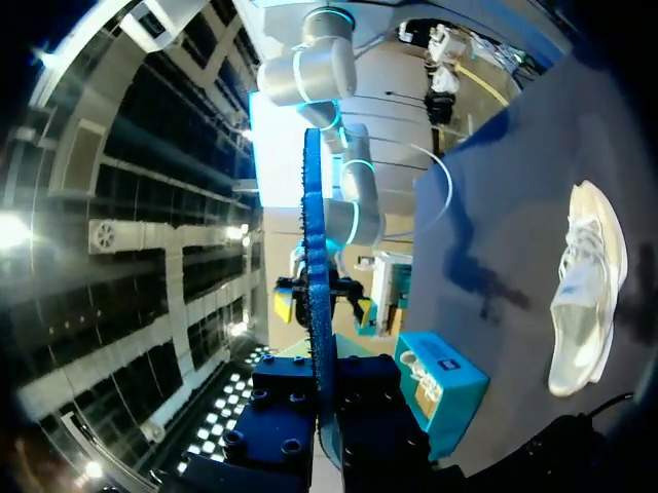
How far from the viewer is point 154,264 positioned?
341.8 cm

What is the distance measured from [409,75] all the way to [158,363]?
6577 mm

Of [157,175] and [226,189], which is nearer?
[157,175]

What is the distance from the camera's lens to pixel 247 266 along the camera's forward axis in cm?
675.7

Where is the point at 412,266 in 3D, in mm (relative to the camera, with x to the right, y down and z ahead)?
(416, 71, 992)

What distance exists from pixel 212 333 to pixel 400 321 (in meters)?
5.32

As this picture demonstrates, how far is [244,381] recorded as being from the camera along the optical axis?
5.29m

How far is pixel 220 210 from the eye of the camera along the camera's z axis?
5.34 metres

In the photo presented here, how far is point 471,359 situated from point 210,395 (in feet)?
21.38

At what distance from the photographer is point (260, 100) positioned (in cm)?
124.3

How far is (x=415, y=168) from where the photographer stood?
2053mm

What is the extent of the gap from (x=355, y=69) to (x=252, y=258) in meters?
6.96

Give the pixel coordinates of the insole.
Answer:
[314,298]

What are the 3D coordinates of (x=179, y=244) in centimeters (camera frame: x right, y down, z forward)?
(-329.2, -15.4, 407.0)

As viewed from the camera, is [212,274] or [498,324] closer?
[498,324]

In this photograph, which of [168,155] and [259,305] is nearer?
[168,155]

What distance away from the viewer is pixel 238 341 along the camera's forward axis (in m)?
6.29

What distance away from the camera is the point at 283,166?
1653 mm
